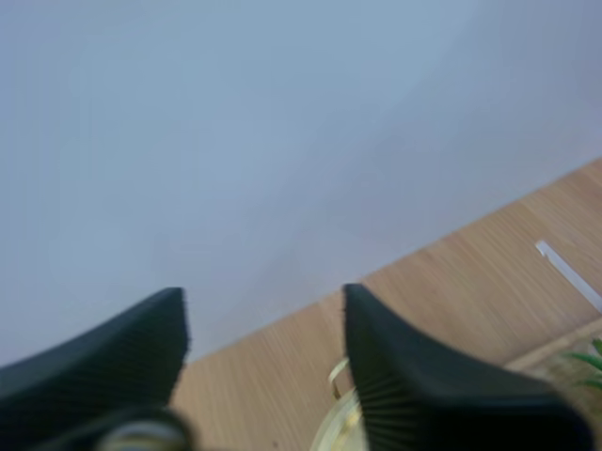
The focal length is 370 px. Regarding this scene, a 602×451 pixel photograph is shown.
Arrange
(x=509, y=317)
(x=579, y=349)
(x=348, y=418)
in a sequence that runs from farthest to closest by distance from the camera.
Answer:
1. (x=509, y=317)
2. (x=579, y=349)
3. (x=348, y=418)

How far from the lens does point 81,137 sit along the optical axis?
0.177m

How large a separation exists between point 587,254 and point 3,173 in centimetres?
49.0

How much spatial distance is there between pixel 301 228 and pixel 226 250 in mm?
64

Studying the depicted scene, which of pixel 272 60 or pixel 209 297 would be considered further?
pixel 209 297

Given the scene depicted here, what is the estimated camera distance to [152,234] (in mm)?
245

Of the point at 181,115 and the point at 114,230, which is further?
the point at 114,230

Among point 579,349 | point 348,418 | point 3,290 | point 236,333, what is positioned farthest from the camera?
point 236,333

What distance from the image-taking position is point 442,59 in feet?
0.763

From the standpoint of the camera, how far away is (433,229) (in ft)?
1.342

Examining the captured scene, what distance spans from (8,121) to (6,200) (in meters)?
0.048

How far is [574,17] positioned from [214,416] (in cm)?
46.5

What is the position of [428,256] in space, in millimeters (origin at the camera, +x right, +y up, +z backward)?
(140, -37, -424)

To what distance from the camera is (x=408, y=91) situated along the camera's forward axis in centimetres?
24.2

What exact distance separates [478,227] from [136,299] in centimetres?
36.7

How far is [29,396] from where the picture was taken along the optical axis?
62 millimetres

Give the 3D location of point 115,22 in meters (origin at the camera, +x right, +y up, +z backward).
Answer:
(-0.079, 0.083, -0.149)

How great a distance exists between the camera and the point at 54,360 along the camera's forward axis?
7.4 cm

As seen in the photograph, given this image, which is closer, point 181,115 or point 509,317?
point 181,115

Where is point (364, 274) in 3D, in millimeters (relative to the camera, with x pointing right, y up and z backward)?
(67, -59, -429)

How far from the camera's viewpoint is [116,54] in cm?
15.7

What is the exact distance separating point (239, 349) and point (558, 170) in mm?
424

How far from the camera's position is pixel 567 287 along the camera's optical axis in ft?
1.204
